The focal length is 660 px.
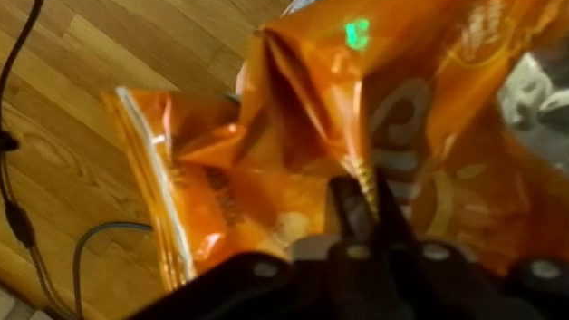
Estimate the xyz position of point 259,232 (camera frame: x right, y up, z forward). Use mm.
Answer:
(-6, -18, 164)

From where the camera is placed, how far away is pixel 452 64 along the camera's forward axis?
0.15 metres

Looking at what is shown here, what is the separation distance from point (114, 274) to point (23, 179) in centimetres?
26.3

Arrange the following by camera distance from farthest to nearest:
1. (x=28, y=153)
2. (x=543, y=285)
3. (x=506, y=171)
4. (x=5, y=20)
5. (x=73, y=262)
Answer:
1. (x=73, y=262)
2. (x=28, y=153)
3. (x=5, y=20)
4. (x=506, y=171)
5. (x=543, y=285)

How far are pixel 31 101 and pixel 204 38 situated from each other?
1.176ft

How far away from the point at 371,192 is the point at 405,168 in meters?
0.01

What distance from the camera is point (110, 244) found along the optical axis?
1.30 metres

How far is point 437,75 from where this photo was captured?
6.03 inches

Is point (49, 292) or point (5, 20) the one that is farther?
point (49, 292)

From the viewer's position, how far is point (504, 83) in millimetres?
158

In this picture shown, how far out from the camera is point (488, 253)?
16.1 centimetres

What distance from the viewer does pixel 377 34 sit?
0.15 m

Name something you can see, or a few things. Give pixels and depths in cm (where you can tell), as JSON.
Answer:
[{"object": "red packet", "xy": [448, 90], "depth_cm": 15.3}, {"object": "black cable", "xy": [35, 11]}]

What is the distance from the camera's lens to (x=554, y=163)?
16.2 cm

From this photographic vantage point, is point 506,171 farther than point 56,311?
No

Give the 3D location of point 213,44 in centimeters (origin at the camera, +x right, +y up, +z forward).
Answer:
(-12.1, 19.4, 111.3)

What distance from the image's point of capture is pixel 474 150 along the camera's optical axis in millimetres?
160

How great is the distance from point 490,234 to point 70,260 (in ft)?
4.21
